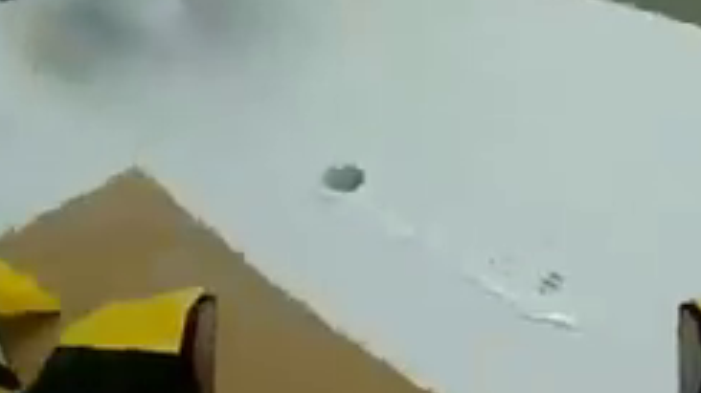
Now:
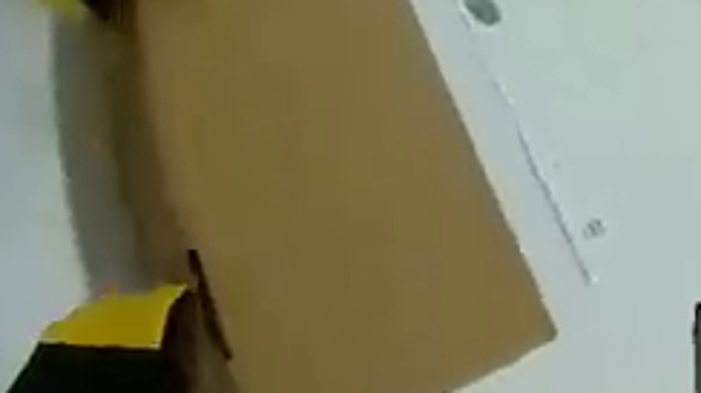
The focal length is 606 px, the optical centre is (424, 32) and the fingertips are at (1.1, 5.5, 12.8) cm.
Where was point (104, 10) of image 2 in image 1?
[14, 380]
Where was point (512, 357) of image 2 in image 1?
out of view
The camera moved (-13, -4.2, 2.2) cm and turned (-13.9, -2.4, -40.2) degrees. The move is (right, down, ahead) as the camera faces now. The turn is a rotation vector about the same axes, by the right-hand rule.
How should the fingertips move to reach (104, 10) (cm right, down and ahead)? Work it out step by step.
Match in image 1: (14, 380)
Lens distortion: too large to triangulate
Depth by eye: about 26.2 cm
Right of the camera: about -15.4 cm
Down from the camera: about -1.1 cm
Offset = (right, down, depth) - fingertips = (-15.4, -1.1, 26.2) - (1.1, 5.5, 12.8) = (-16.5, -6.6, 13.4) cm
Would the fingertips close on that exact spot? no
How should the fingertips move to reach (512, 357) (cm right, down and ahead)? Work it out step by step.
Match in image 1: out of view, so can't triangulate
Depth by eye: about 23.4 cm
Right of the camera: about 3.8 cm
Down from the camera: about 14.1 cm
Offset = (right, down, depth) - fingertips = (3.8, 14.1, 23.4) - (1.1, 5.5, 12.8) = (2.7, 8.6, 10.6) cm
Would the fingertips close on that exact spot? no
